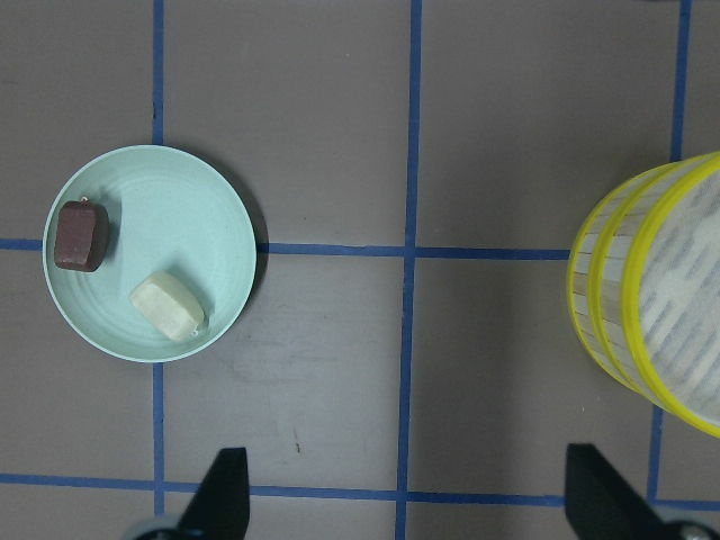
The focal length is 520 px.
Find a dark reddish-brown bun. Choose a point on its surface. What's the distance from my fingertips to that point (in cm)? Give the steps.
Where the fingertips would meet: pixel (403, 458), depth ≈ 16.0 cm
Dark reddish-brown bun: pixel (79, 235), depth ≈ 45.9 cm
Ahead = object depth - fingertip depth = 45.9 - 16.0 = 29.9 cm
Right of the fingertips ≈ -26.4 cm
Down from the fingertips ≈ -8.8 cm
Total distance = √(ahead² + right² + down²) = √(29.9² + (-26.4)² + (-8.8)²) = 40.8 cm
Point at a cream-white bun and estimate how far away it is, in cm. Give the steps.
Location: (170, 307)
Edge pixels: (144, 281), (196, 333)
Size in the image = √((196 - 144)² + (333 - 281)²) = 74 px
Actual size ≈ 6.5 cm
Distance = focal length × actual size / size in the image = 520 × 6.5 / 74 = 45.7 cm
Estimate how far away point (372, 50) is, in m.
0.481
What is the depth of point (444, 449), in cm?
50.3
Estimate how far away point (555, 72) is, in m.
0.476
